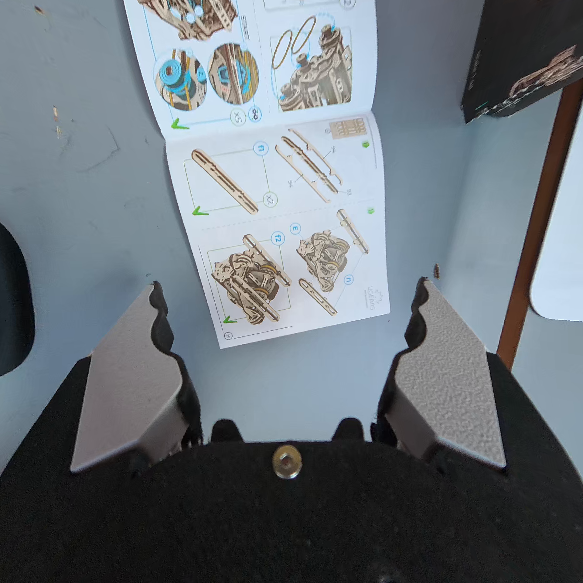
> Given 30 cm, is the instruction booklet at x=284, y=220 nearer the camera than that?
1: No
2: Yes
2
> how much further back is the spot at x=521, y=271 compared to the spot at x=227, y=80
1: 6 cm
2: 4 cm
1
> Roughly how far is the spot at x=521, y=271 from the spot at x=190, y=56 in the actual scene?
1: 9 cm
2: 29 cm
3: 17 cm
2
